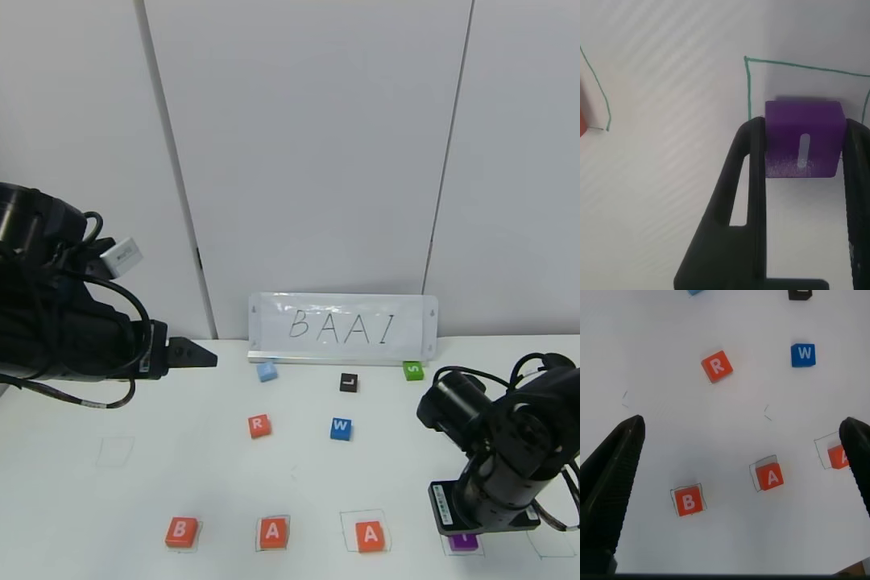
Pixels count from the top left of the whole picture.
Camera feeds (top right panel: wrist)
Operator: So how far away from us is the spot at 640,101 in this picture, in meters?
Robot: 0.141 meters or so.
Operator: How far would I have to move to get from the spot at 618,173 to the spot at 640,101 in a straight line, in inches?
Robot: About 1.9 inches, straight-line.
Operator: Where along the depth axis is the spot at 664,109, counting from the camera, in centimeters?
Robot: Its depth is about 14.1 centimeters.
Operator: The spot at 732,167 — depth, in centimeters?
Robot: I'd say 10.1 centimeters.
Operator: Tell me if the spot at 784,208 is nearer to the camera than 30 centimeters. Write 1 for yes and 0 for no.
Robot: 1
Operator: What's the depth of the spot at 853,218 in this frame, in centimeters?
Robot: 9.0 centimeters, roughly.
